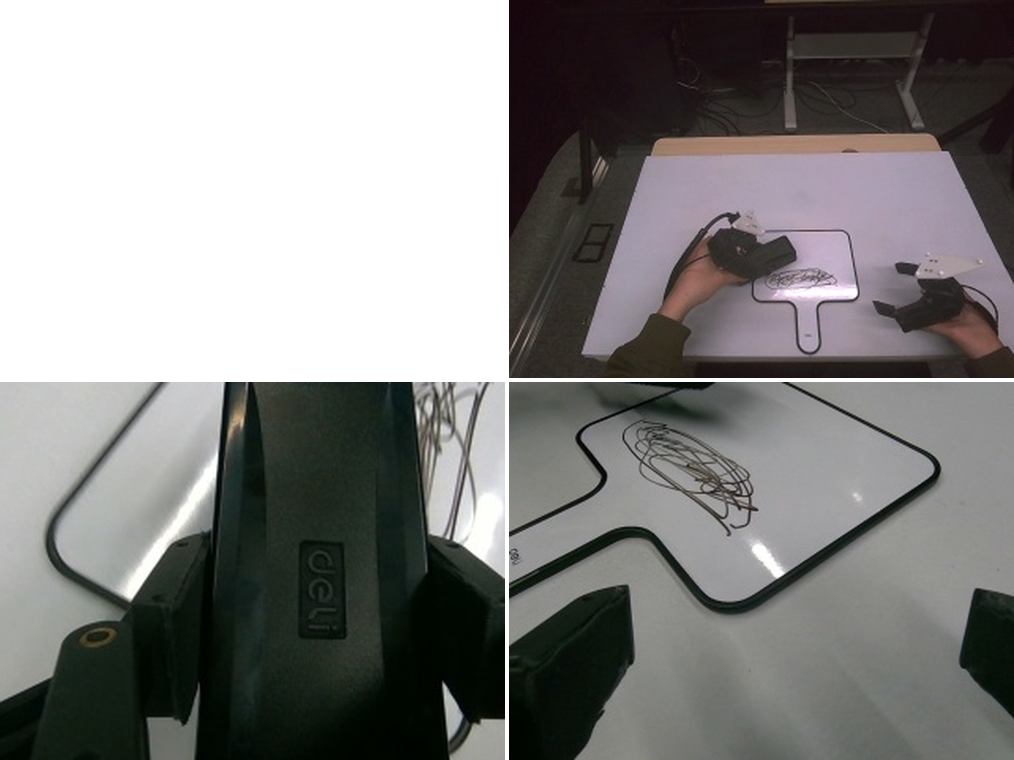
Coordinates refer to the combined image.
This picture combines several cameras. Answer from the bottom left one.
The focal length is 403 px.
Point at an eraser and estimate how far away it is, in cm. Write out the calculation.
Pixel: (320, 545)
Opposite edges: (213, 556), (426, 556)
Size in pixels = 426 - 213 = 213 px
Actual size ~ 4.2 cm
Depth = focal length * actual size / size in pixels = 403 * 4.2 / 213 = 7.9 cm
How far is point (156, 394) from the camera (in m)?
0.173
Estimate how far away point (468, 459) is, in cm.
17.0
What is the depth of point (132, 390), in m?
0.176
